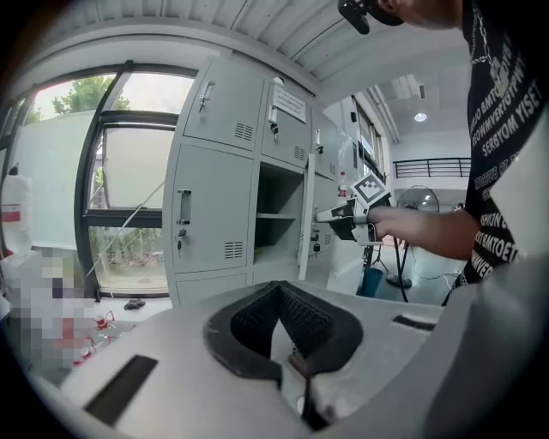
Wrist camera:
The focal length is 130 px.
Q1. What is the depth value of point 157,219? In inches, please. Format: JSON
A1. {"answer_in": 31.1}

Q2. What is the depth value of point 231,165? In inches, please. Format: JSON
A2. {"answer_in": 16.9}

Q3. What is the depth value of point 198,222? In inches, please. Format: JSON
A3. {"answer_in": 15.2}

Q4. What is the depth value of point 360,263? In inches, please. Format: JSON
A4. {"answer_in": 40.5}

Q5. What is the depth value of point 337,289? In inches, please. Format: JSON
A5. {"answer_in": 32.5}

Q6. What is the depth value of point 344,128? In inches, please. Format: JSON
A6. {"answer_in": 67.3}

